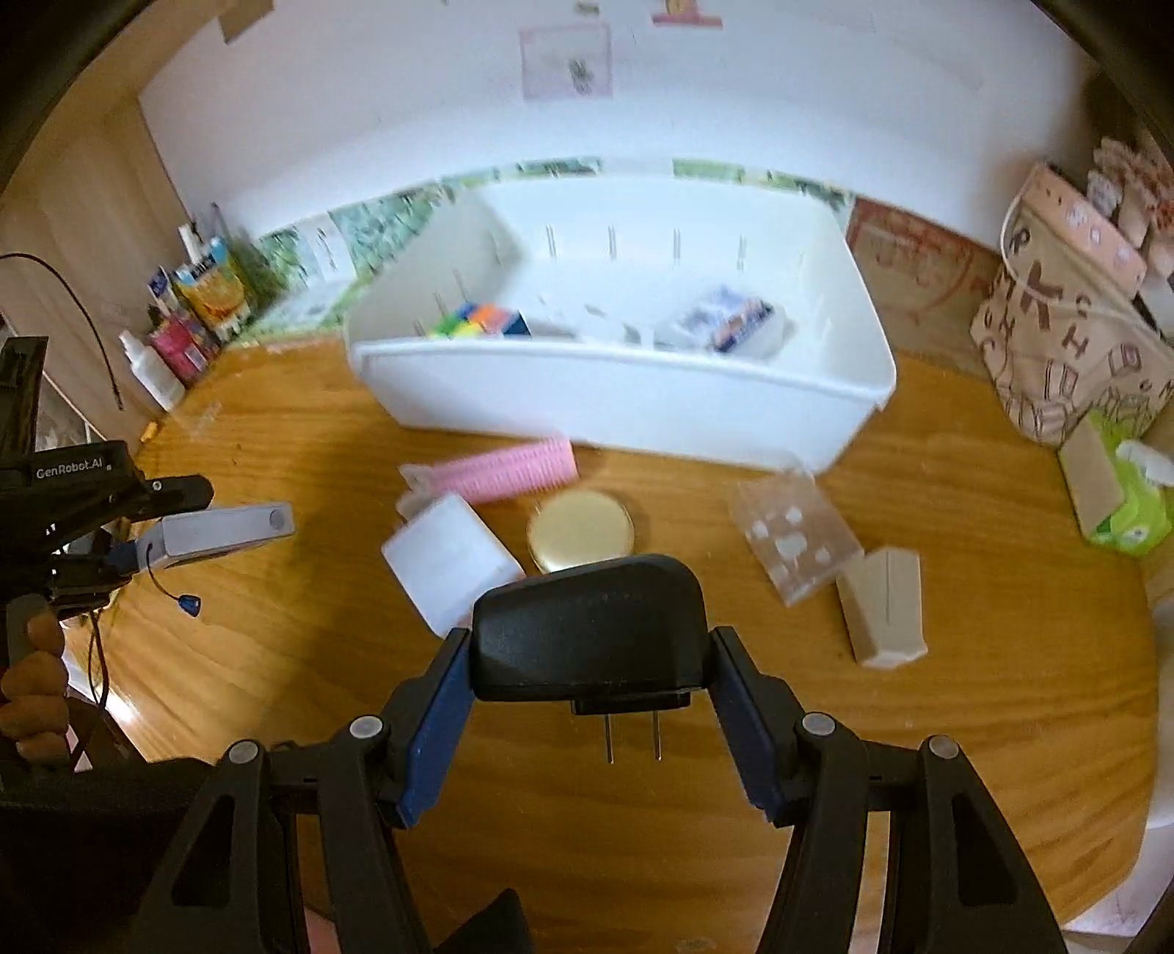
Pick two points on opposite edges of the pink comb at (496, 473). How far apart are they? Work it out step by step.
True size ≈ 9.7 cm
Edge pixels: (404, 493), (574, 457)
Size in pixels = sqrt((574 - 404)^2 + (493 - 457)^2) = 174 px
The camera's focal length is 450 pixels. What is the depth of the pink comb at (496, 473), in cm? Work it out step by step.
Depth = focal length * true size / size in pixels = 450 * 9.7 / 174 = 25.1 cm
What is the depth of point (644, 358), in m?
0.189
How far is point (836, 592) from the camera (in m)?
0.214
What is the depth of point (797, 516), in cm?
21.7
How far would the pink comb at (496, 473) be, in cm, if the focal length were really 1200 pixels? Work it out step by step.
Depth = focal length * true size / size in pixels = 1200 * 9.7 / 174 = 66.9 cm
